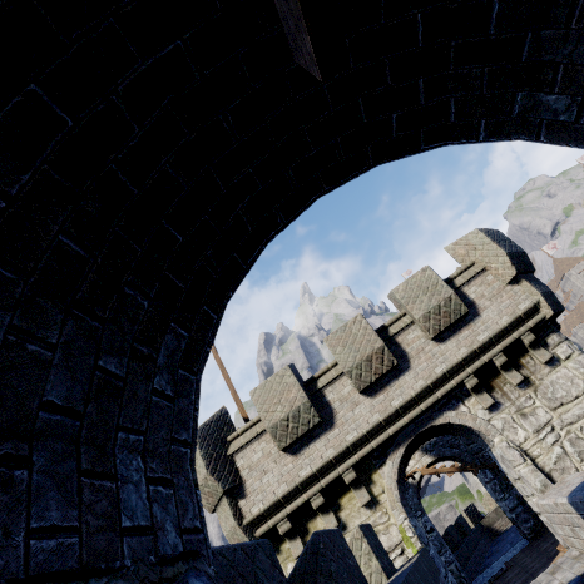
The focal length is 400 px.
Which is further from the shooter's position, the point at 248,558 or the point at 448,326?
the point at 448,326

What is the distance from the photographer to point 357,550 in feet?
25.7

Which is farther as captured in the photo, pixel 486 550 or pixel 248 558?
pixel 486 550

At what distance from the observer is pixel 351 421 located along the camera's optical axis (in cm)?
1100

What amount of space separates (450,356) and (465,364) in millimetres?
426

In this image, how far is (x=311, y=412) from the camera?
11.1 metres

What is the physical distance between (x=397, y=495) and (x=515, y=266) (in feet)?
22.7

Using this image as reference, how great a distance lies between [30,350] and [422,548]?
407 inches

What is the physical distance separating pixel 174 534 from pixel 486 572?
65.1 feet

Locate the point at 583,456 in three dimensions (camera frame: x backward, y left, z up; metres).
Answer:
(-9.27, -6.96, -3.89)

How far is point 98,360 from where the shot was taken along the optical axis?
60.7 inches

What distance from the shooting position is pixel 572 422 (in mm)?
9626

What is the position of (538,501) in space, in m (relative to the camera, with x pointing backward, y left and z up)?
(-8.87, -5.52, -4.64)

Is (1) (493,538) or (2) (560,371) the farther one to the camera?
(1) (493,538)

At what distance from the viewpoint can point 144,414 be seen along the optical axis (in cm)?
173

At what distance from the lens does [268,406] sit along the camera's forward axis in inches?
450

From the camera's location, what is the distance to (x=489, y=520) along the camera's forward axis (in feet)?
79.4

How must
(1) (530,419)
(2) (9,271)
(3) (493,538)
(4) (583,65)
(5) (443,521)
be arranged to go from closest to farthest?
(2) (9,271), (4) (583,65), (1) (530,419), (3) (493,538), (5) (443,521)

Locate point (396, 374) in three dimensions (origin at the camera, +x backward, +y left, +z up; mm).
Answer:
(-11135, -2966, -2238)

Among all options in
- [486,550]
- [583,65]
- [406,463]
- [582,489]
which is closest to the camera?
[583,65]

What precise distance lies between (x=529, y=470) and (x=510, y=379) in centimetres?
216

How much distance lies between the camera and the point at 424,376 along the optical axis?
35.6 ft

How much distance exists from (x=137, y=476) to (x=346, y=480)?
10.1 m
